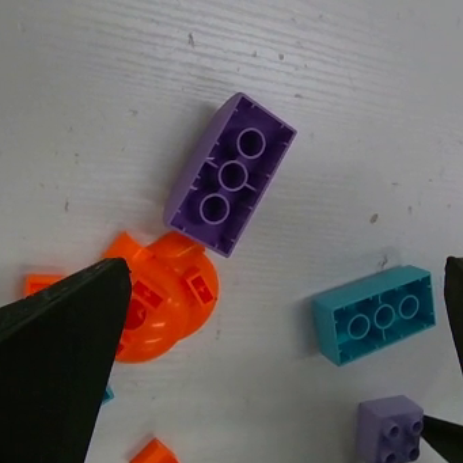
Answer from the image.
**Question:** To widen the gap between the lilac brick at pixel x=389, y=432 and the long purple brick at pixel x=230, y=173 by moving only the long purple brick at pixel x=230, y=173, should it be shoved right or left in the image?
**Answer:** left

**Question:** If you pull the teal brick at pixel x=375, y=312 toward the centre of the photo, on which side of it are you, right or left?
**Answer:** left

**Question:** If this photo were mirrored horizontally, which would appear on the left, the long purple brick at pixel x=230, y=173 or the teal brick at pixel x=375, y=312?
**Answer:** the teal brick

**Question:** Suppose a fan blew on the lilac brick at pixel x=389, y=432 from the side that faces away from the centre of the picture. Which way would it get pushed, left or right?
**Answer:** left

